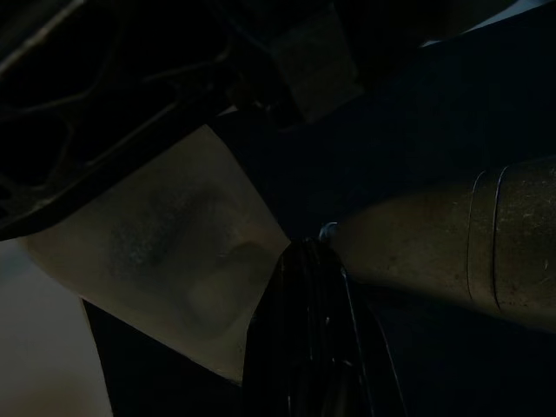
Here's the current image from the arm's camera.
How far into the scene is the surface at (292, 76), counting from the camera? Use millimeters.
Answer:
roughly 66 mm
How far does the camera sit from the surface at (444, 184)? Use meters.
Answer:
roughly 0.218 m
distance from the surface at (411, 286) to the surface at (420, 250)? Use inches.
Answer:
roughly 1.2 in
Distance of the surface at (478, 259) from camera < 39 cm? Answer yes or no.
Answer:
yes
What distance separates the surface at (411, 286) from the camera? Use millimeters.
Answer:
roughly 234 mm
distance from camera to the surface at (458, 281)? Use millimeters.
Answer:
roughly 195 mm
